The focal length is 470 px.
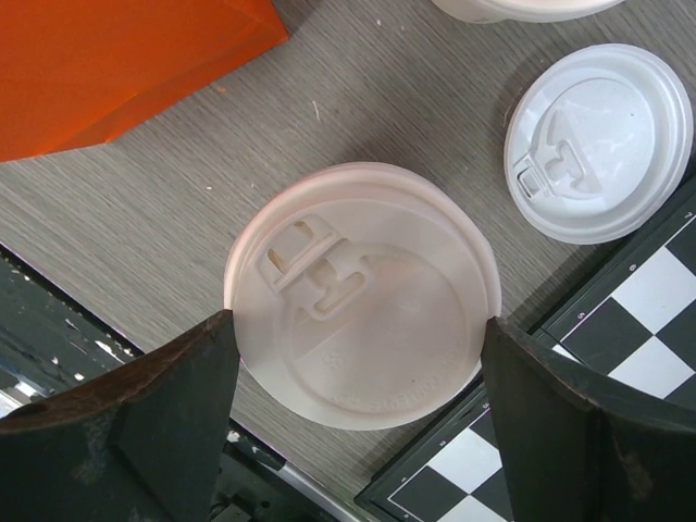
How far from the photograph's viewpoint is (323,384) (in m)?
0.148

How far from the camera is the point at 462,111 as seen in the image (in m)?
0.235

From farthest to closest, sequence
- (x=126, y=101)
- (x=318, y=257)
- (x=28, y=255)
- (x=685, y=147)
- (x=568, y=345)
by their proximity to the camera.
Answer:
1. (x=28, y=255)
2. (x=568, y=345)
3. (x=685, y=147)
4. (x=126, y=101)
5. (x=318, y=257)

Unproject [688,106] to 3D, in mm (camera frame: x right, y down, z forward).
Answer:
(160, -73, 212)

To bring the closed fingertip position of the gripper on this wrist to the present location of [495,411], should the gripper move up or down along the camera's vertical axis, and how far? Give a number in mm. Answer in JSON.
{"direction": "down", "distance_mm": 22}

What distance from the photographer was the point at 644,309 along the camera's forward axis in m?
0.240

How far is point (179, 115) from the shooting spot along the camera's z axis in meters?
0.245

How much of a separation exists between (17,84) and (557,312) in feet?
0.796

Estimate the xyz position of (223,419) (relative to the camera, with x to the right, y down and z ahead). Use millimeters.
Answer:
(-34, 43, 129)

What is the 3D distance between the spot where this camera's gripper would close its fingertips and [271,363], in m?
0.030

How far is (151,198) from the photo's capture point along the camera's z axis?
259 mm

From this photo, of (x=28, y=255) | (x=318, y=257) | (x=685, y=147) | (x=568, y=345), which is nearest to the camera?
(x=318, y=257)

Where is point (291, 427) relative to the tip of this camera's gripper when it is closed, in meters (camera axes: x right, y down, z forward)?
(-0.040, 0.087, 0.151)

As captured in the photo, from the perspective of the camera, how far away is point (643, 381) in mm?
253

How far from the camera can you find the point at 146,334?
11.25 inches

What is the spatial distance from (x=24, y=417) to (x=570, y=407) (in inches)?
3.43

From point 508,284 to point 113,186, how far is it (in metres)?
0.223

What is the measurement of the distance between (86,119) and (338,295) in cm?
13.1

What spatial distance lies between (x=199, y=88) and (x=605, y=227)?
0.217m

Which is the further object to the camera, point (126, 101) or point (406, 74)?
point (406, 74)

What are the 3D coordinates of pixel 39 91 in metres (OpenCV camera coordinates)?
(-0.090, -0.050, 0.142)

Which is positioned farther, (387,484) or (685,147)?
(387,484)

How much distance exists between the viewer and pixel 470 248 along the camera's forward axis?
13.5 cm

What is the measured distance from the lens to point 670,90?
0.214m

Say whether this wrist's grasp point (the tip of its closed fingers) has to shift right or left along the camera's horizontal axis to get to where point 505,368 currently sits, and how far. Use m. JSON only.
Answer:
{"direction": "right", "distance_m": 0.036}

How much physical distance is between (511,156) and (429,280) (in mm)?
123

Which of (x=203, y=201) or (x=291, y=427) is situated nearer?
(x=203, y=201)
